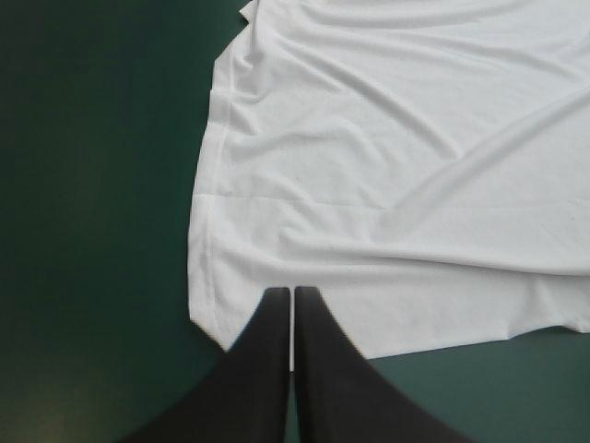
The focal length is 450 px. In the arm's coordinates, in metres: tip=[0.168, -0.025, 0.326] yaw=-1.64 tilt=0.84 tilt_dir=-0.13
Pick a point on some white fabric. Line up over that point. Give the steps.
White fabric: pixel (394, 161)
Going straight down, the gripper lands at: (272, 393)
Error right in the picture ≈ 0.116 m
Error up in the picture ≈ 0.203 m
Picture right, in the arm's axes = (cos(yaw), sin(yaw)) = (cos(-1.64), sin(-1.64)) = (-0.069, -0.998)
Picture up, in the arm's axes = (-sin(yaw), cos(yaw)) = (0.998, -0.069)
Move = error right × picture right + error up × picture up = 0.116 × (-0.069, -0.998) + 0.203 × (0.998, -0.069) = (0.195, -0.130) m
New position = tip + move = (0.168, -0.025) + (0.195, -0.130) = (0.363, -0.155) m
Distance to move = √(0.195² + (-0.130)²) = 0.234 m
Lined up already (within 0.02 m)? 0.234 ≥ 0.02, so no
